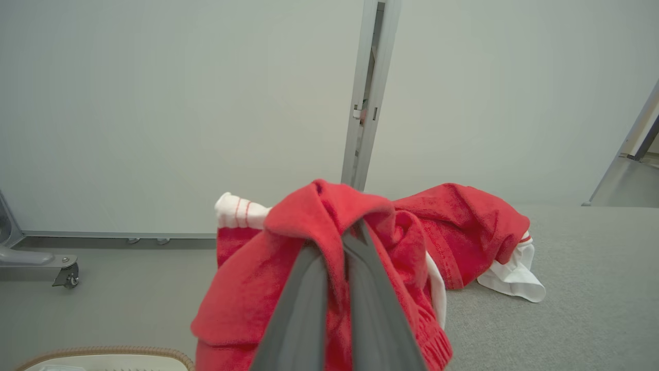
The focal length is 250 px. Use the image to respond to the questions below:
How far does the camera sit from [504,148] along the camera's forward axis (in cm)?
80.9

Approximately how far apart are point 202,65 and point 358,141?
17.78 inches

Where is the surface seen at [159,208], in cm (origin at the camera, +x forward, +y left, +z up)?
(77.0, 52.8, -1.4)

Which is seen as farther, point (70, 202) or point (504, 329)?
point (70, 202)

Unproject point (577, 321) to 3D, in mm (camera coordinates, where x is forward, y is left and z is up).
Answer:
(276, -286, -136)

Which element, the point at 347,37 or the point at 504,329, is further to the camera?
the point at 347,37

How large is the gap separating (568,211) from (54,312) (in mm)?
1286

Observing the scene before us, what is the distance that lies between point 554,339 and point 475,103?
67.0cm

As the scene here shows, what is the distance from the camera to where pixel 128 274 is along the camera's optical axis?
756 millimetres

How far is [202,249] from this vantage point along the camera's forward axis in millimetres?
889

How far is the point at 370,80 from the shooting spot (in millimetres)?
683

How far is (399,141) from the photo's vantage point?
76.4cm

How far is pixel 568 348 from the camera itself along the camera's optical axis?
9.71 inches

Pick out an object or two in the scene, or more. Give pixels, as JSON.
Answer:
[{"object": "fabric", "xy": [289, 257]}]

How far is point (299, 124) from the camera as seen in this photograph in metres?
0.71

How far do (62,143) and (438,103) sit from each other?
104.6cm

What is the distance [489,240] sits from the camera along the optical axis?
0.29 meters
